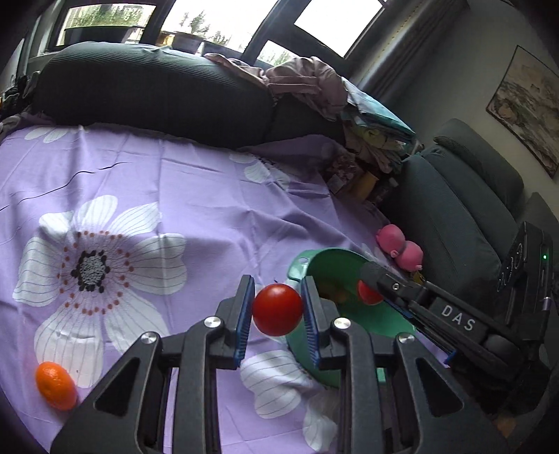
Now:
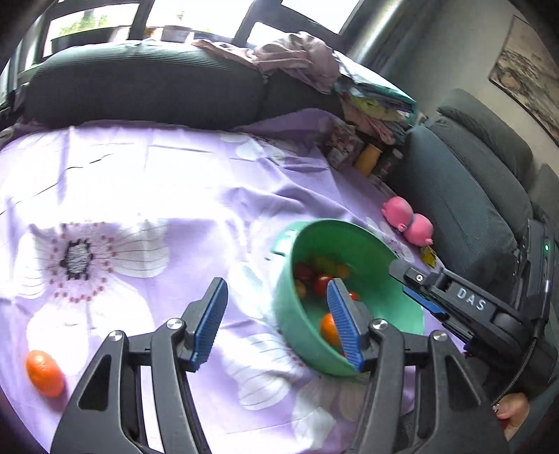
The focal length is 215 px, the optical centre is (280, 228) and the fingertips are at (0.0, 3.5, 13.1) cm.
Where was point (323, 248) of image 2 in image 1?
[326, 273]
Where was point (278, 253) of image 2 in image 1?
[294, 279]
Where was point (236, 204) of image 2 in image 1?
[247, 227]
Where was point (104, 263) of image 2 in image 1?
[120, 277]
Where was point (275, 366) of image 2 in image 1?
[289, 378]
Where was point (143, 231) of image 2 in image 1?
[161, 249]
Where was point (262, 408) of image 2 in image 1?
[277, 416]
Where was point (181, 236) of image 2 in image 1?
[198, 256]
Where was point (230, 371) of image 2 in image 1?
[248, 384]
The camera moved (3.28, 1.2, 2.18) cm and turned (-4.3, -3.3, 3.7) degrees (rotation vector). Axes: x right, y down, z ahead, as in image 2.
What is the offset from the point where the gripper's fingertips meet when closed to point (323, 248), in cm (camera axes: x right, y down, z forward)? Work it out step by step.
Same point in image 1: (326, 273)
Lens distortion: too large to triangulate
Estimated depth ≈ 29.2 cm
Right of the camera ≈ 6.0 cm
Down from the camera ≈ 2.7 cm
Offset = (right, down, depth) - fingertips = (6.0, 2.7, 29.2) - (0.0, 3.5, 13.1) = (6.0, -0.8, 16.1) cm
Is that point where the fingertips would close? no
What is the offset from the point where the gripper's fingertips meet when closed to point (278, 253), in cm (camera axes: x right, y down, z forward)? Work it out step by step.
Same point in image 1: (294, 279)
Lens distortion: small
Without the rotation = (294, 279) rotated by (4.3, 3.3, -3.7) degrees = (309, 261)
Disparity in x = 309 - 278 = 31 px
Pixels from centre = 309 - 280 = 29 px
Depth = (focal length * move right - pixels from centre * move ahead) / disparity = (215 * 3.28 - 29 * 2.18) / 31 = (705.2 - 63.22) / 31 = 641.98 / 31 = 20.7 cm
Right of the camera = (x - centre x) * depth / focal length = (278 - 280) * 20.7 / 215 = -0.2 cm
Down from the camera = (y - centre y) * depth / focal length = (253 - 228) * 20.7 / 215 = 2.4 cm
Offset = (right, down, depth) - fingertips = (-0.2, 2.4, 20.7) - (0.0, 3.5, 13.1) = (-0.2, -1.1, 7.6) cm
Is that point where the fingertips would close? no
